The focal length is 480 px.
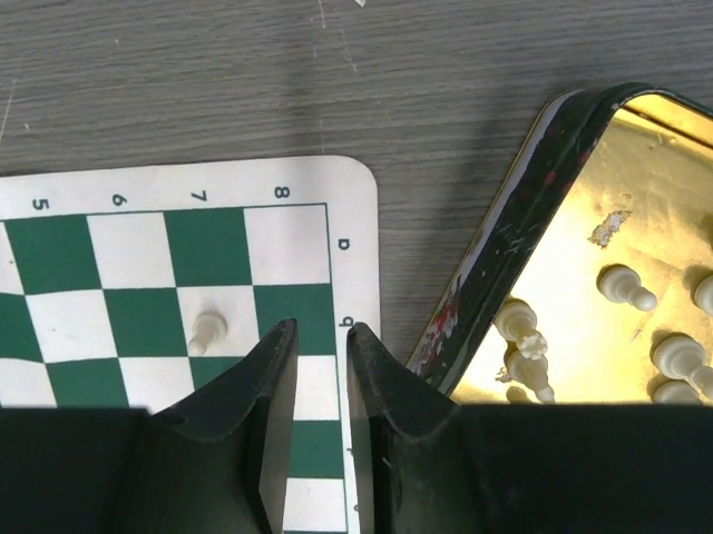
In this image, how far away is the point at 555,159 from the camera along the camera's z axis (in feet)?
0.538

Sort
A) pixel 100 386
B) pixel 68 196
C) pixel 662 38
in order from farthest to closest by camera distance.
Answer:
pixel 100 386
pixel 68 196
pixel 662 38

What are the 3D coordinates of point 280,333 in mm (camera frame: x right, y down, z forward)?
(-20, 18, 127)

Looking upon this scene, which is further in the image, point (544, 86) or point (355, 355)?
point (544, 86)

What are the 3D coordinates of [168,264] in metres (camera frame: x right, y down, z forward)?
(-0.088, -0.001, 0.220)

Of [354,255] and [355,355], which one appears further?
[354,255]

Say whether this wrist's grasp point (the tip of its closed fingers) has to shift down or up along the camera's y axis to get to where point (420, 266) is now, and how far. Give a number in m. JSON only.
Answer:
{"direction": "up", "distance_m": 0.020}

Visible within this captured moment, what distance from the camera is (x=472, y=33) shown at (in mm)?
190

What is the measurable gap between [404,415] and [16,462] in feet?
0.182

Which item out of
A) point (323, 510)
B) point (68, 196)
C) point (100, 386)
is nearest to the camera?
point (68, 196)

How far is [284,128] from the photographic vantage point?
20.2cm

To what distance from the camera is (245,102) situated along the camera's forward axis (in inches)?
7.83

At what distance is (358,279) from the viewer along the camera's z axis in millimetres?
221

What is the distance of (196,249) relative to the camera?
0.714ft

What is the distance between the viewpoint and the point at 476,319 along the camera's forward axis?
6.94 inches

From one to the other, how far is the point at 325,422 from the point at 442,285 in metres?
0.092

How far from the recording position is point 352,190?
0.684ft

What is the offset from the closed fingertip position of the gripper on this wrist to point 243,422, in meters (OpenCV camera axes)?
(-0.005, 0.003, -0.080)

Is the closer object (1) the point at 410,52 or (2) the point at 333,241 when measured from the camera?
(1) the point at 410,52

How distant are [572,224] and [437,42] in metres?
0.093

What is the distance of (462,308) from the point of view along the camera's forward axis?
0.634 feet

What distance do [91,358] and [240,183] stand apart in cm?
12.2

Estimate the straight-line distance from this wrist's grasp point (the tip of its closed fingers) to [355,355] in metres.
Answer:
0.039

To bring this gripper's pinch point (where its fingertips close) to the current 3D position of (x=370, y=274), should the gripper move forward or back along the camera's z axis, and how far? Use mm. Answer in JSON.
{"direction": "forward", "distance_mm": 71}

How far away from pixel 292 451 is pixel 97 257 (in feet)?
0.453

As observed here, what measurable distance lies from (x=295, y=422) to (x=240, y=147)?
5.45 inches

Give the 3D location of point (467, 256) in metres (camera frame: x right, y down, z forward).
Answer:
(0.048, -0.005, 0.215)
